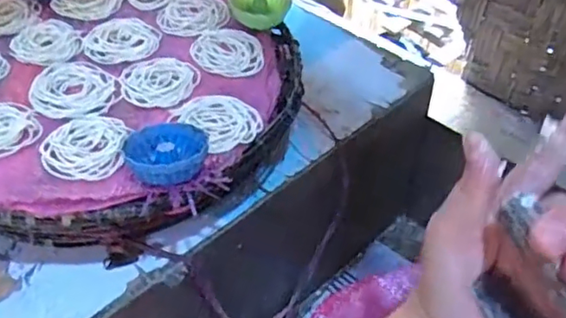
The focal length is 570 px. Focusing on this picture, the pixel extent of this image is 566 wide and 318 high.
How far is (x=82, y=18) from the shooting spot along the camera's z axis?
1.836 ft

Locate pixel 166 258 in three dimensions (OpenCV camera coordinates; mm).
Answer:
(-92, 79, 452)

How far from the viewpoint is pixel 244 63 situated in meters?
0.519

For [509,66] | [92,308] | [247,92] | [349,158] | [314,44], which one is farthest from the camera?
[509,66]

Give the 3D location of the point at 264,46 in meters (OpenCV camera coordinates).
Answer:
(-0.018, -0.108, 0.540)

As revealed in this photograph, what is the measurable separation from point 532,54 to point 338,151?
1.181ft

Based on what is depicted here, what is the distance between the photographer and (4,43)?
0.524 meters

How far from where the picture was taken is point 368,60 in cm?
63.7

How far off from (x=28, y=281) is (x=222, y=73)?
0.233m

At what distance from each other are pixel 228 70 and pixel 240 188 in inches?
4.20

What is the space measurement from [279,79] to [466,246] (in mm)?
270

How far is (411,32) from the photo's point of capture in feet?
3.099

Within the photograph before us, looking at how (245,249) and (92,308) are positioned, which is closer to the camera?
(92,308)

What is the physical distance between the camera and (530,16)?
72.2cm

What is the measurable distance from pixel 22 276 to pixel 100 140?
4.82 inches

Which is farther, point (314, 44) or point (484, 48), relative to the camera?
point (484, 48)

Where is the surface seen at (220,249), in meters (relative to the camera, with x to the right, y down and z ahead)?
(-0.053, 0.076, 0.479)

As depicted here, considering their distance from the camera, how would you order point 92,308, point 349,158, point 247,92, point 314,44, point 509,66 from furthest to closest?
1. point 509,66
2. point 314,44
3. point 349,158
4. point 247,92
5. point 92,308

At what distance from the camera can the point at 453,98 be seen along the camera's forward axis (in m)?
0.820

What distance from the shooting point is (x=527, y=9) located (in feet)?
2.363

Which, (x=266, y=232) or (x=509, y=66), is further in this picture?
(x=509, y=66)

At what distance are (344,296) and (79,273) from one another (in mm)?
209

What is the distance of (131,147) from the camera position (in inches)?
16.23
